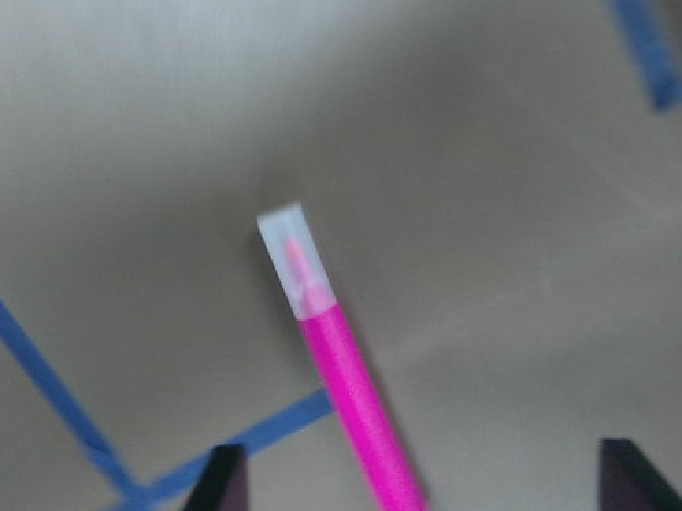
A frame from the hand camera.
### distance from the point at (375,303) to the point at (267,245)?
A. 43mm
B. 74mm
A.

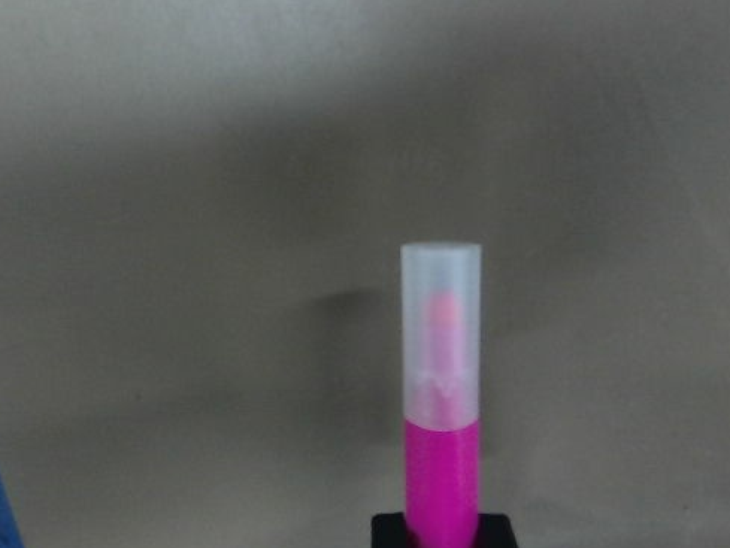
### distance from the point at (187,47) to the point at (547,399)?
A. 127mm
B. 489mm
C. 249mm
D. 64mm
A.

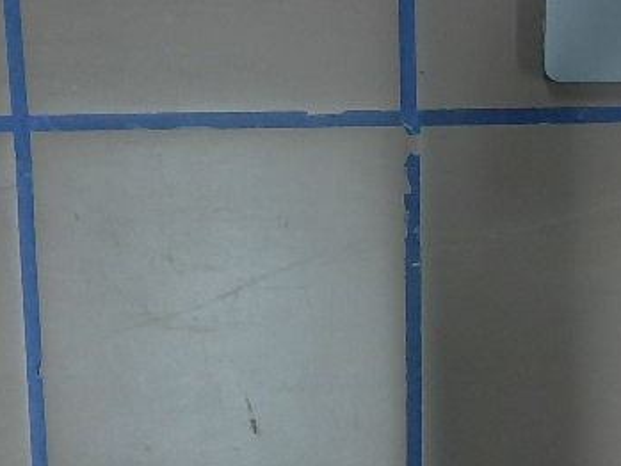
### distance from the point at (225,38) to the point at (495,171)?
A. 812mm
B. 1708mm
C. 184mm
D. 386mm
C.

